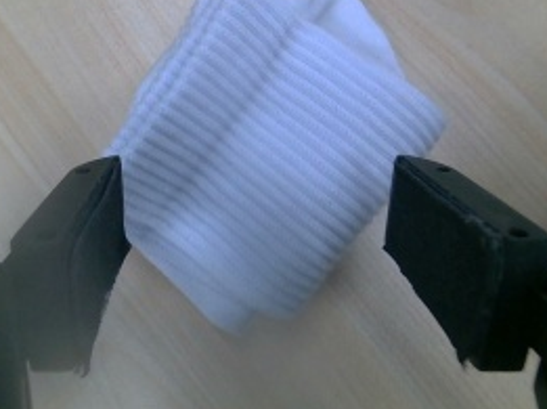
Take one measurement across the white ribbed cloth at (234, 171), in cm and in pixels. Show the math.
Real size ≈ 10.1 cm
Endpoints: (158, 267), (365, 9)
Apparent size = √((365 - 158)² + (267 - 9)²) = 331 px
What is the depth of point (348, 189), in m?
0.124
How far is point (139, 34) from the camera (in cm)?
16.6
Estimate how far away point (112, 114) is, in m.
0.164
